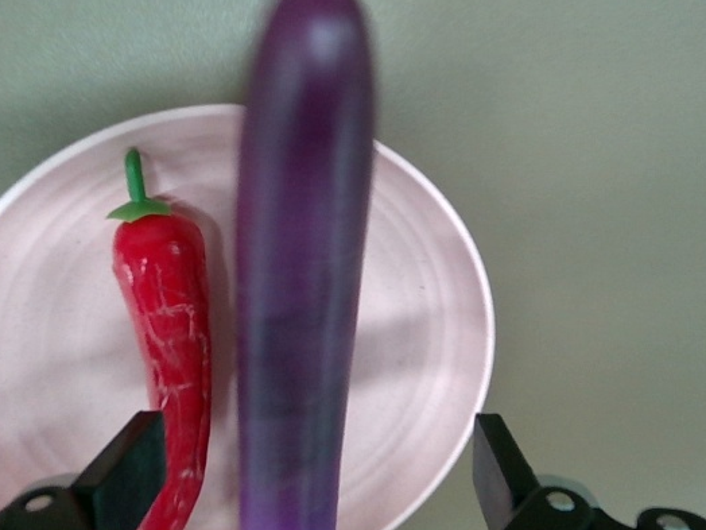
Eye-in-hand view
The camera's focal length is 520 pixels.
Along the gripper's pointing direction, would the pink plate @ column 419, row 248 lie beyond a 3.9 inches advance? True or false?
False
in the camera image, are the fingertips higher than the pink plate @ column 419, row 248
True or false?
False
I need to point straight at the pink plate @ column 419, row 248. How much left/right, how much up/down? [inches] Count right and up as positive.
1.4, 2.0
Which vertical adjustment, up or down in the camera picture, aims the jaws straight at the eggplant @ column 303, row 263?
up
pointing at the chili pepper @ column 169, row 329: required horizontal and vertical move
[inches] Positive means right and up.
-2.0, 1.1
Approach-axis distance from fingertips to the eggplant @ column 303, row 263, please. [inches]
0.7
